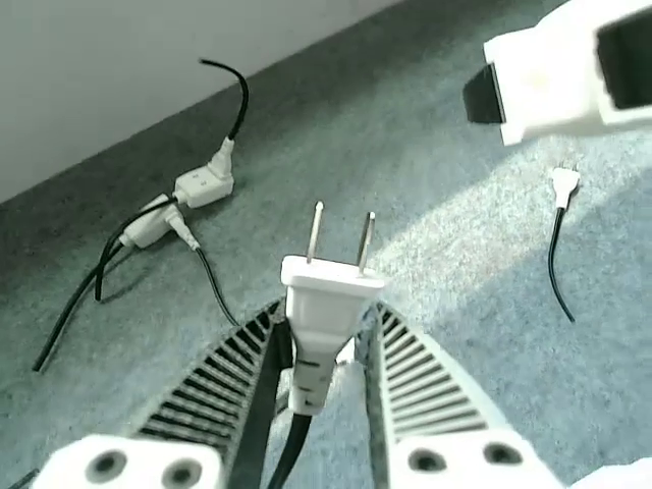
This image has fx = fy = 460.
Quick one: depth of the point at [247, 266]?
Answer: 422 millimeters
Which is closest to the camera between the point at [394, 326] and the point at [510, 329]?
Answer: The point at [394, 326]
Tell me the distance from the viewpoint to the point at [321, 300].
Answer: 111 millimeters
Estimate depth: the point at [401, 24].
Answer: 572 millimeters
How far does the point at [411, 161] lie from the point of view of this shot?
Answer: 471 millimeters
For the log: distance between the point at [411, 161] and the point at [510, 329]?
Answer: 190 millimeters
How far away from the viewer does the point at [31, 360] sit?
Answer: 389 millimeters
